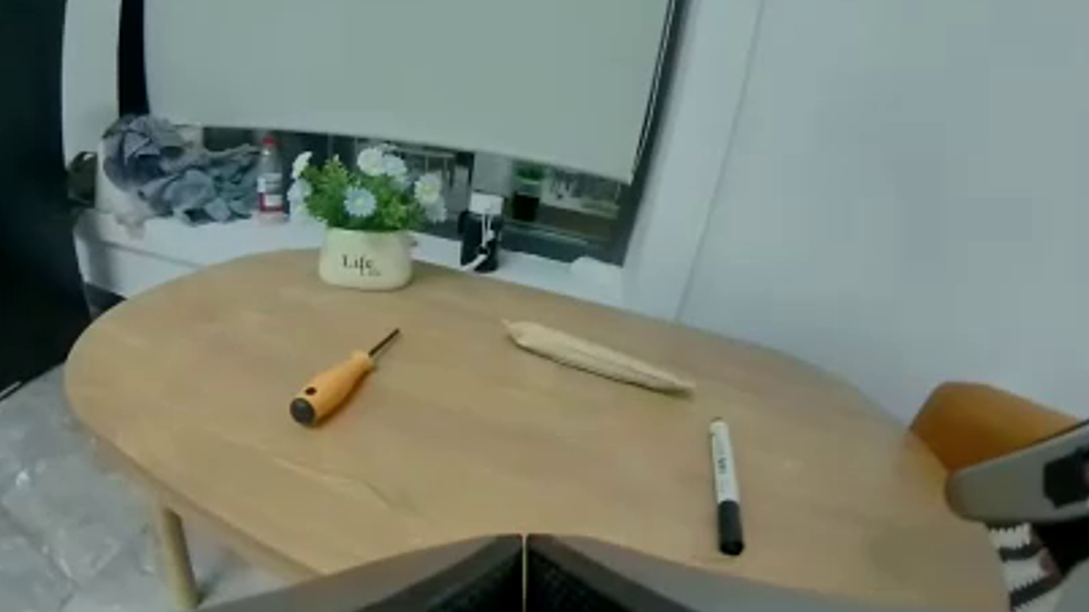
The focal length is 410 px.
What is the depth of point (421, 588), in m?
0.076
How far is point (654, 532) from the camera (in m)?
0.244
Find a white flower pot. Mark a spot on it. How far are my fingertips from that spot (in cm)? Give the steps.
Where the fingertips would meet: pixel (545, 515), depth ~ 11.0 cm
White flower pot: pixel (358, 261), depth ~ 49.9 cm
Ahead = object depth - fingertip depth = 49.9 - 11.0 = 38.9 cm
Right of the fingertips ~ -21.1 cm
Down from the fingertips ~ -13.9 cm
Straight-line distance = sqrt(ahead**2 + right**2 + down**2) = sqrt(38.9**2 + (-21.1)**2 + (-13.9)**2) = 46.4 cm
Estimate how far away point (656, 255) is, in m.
0.689
